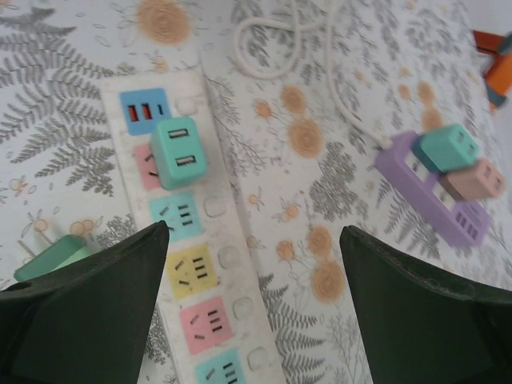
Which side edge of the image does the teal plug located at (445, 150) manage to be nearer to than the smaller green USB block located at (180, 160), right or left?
Right.
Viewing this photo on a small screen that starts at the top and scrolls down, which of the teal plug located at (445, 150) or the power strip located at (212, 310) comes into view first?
The teal plug.
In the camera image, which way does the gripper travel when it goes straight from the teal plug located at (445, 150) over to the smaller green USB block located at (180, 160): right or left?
Left.
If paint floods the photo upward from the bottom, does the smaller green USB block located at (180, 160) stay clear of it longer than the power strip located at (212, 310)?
Yes.
